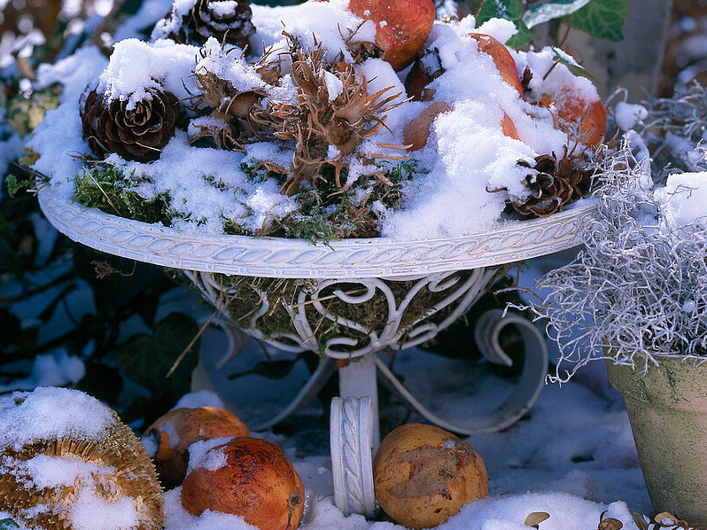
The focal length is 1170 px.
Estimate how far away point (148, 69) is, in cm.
77.6
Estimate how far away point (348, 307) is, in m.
0.80
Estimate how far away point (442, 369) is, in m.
1.12
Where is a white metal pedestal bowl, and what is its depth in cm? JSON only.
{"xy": [355, 285], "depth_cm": 79.0}
